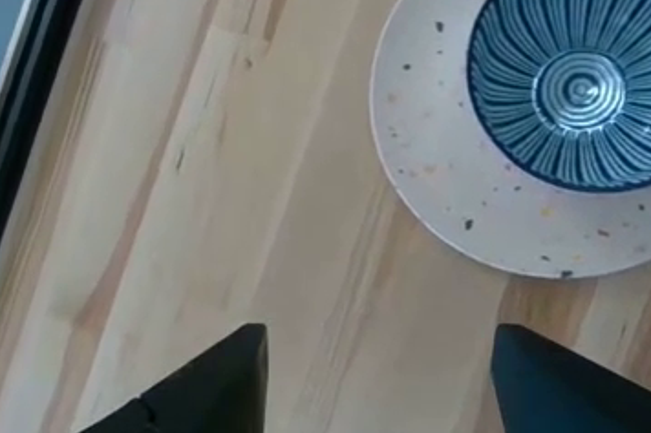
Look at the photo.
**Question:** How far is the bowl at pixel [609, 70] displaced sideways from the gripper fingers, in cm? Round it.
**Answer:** Right by 12 centimetres

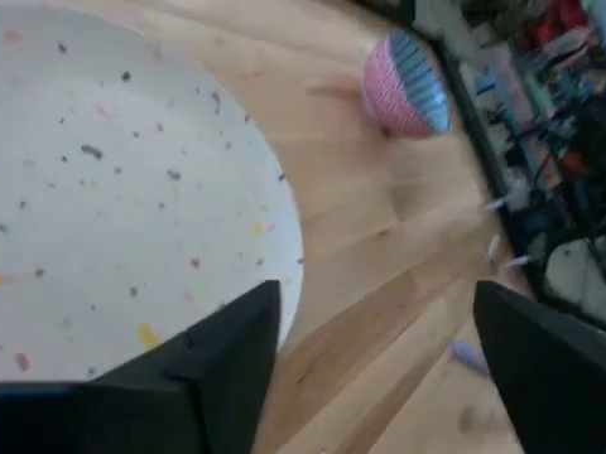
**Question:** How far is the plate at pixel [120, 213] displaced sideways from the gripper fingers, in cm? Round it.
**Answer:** Left by 12 centimetres

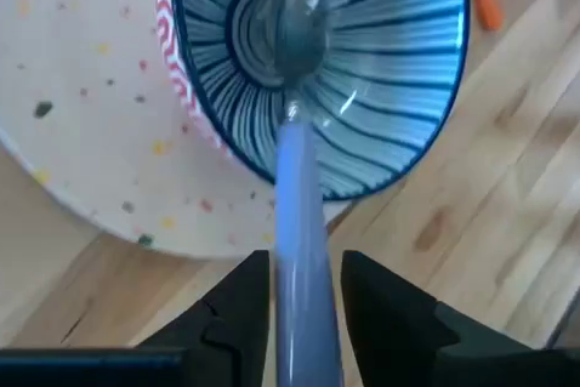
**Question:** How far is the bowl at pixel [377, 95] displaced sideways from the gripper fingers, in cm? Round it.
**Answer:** Right by 3 centimetres

